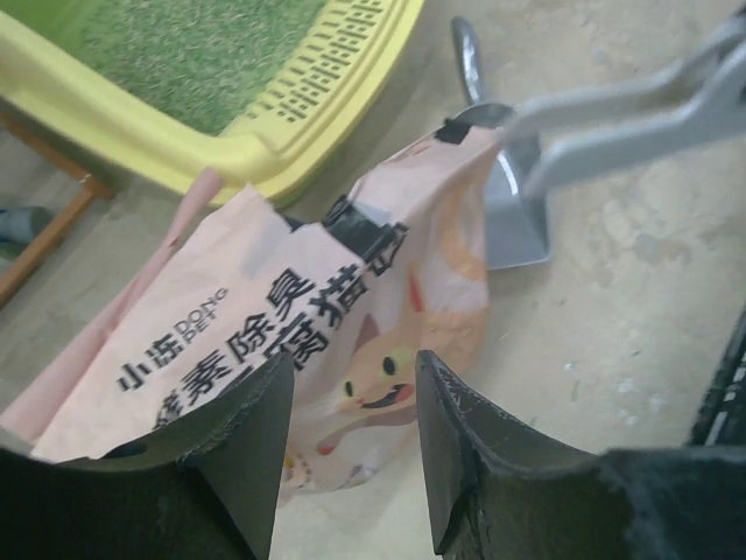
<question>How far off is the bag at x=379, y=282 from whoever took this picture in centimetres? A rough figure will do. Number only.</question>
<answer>22</answer>
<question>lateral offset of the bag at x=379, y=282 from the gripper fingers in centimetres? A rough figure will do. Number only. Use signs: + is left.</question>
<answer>-1</answer>
